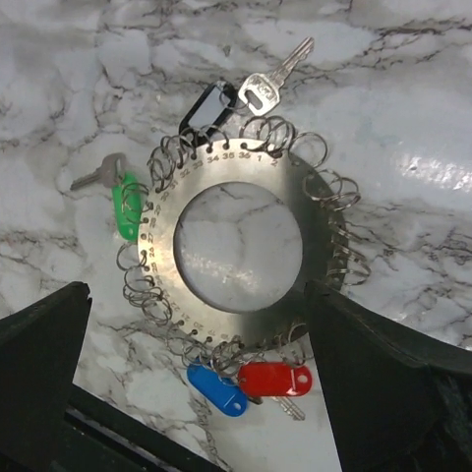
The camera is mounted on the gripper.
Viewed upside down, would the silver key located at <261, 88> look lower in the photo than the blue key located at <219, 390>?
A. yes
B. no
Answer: A.
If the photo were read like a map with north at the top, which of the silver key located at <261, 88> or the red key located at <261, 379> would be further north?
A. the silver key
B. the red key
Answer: A.
